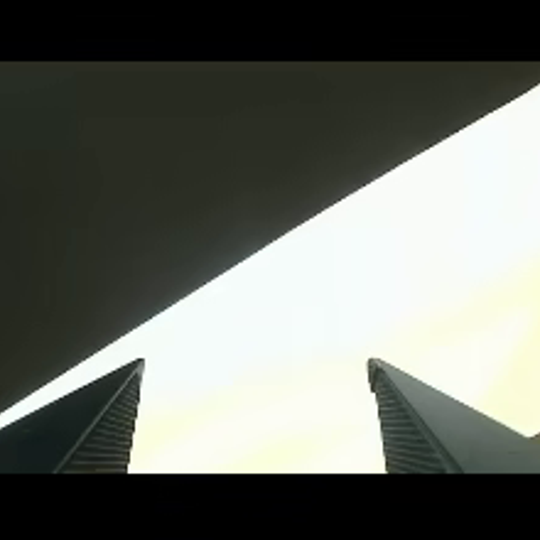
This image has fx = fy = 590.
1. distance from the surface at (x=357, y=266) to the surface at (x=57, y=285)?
approximately 19.3 centimeters
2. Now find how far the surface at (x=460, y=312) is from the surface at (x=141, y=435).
approximately 21.5 centimeters
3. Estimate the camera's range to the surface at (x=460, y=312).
approximately 35.3 centimeters
